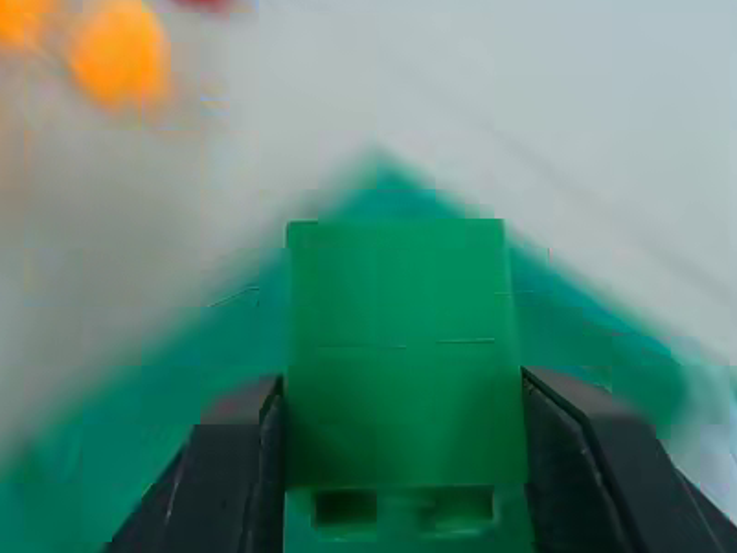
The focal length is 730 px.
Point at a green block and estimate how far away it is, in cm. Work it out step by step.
Pixel: (403, 372)
Edge pixels: (400, 222), (408, 525)
Apparent size = sqrt((408 - 400)^2 + (525 - 222)^2) = 303 px
True size: about 4.1 cm
Distance from the camera = focal length * true size / apparent size = 730 * 4.1 / 303 = 9.9 cm
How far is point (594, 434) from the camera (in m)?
0.071
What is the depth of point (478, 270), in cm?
9.7
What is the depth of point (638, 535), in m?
0.061
